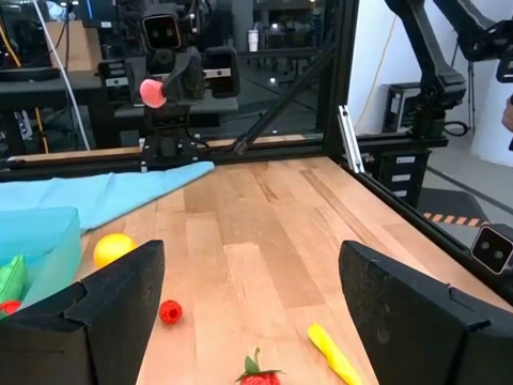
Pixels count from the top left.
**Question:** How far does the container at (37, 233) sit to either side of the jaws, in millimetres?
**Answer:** left: 253mm

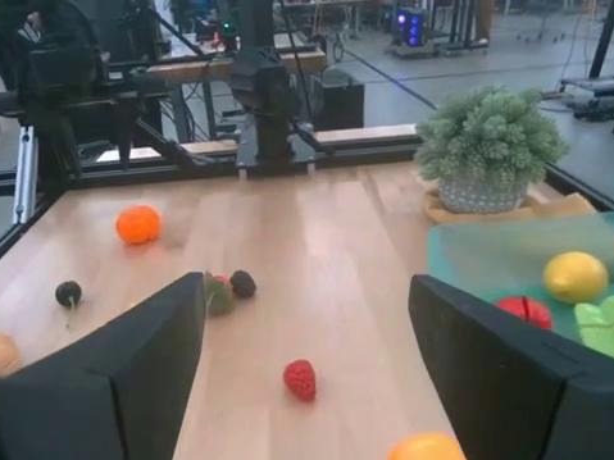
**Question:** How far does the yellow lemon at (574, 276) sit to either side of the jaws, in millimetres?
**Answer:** right: 236mm

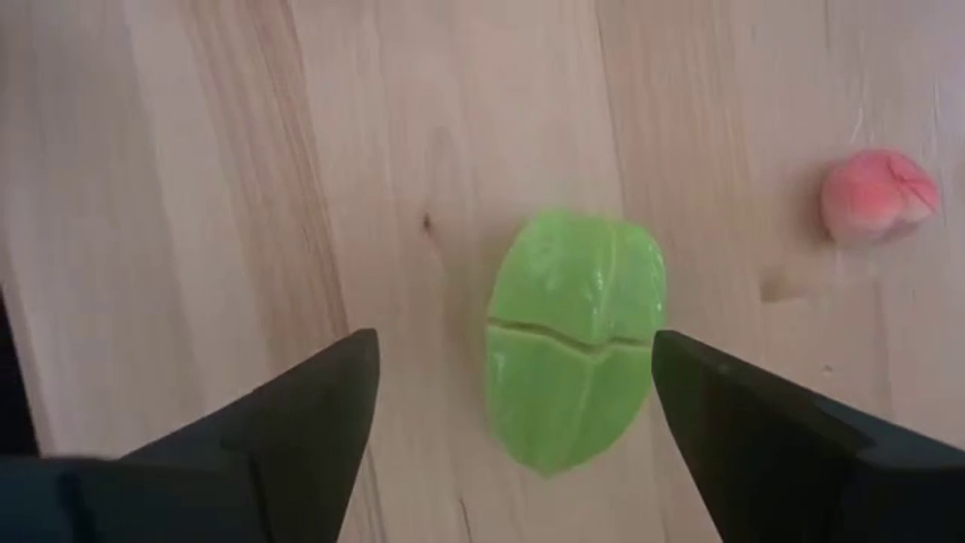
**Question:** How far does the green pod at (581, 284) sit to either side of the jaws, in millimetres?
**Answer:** right: 15mm

